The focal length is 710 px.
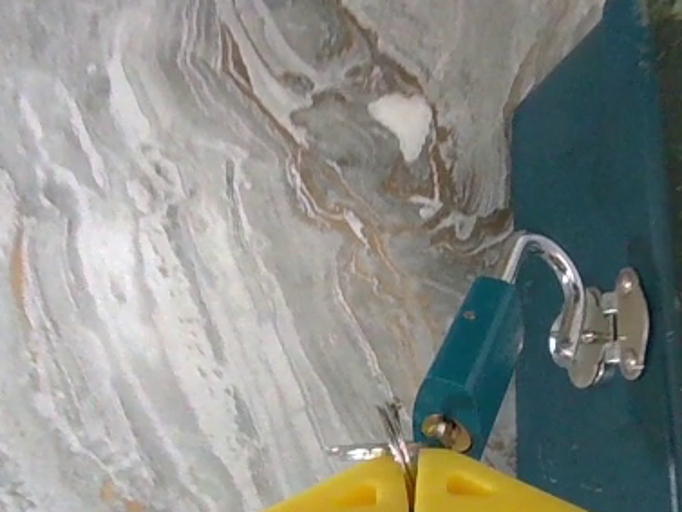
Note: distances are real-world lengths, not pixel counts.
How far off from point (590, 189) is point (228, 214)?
0.313 feet

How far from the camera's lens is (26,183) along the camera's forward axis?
0.615 ft

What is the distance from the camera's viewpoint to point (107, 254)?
187mm

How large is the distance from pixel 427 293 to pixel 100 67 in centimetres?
11.1

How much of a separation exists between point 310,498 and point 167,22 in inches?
6.43

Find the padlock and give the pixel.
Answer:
(469, 355)

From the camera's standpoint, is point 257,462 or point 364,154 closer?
point 257,462

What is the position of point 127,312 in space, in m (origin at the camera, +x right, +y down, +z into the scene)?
(-0.054, 0.014, 0.185)

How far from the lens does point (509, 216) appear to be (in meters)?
0.212

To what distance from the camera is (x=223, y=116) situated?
202mm

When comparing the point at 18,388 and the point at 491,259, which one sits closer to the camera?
the point at 18,388

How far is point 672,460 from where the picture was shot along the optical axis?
125 mm

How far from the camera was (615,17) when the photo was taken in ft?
0.507

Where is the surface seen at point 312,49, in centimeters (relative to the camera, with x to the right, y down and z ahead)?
(-0.9, -6.2, 21.2)

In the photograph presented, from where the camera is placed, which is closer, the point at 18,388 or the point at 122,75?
the point at 18,388

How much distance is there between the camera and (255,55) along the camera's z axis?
0.684 ft

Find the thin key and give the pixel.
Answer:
[389,438]

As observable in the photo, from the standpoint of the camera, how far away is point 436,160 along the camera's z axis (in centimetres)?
21.1

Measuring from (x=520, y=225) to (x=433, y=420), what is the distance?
0.362ft

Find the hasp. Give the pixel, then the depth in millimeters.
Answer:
(603, 330), 148 millimeters
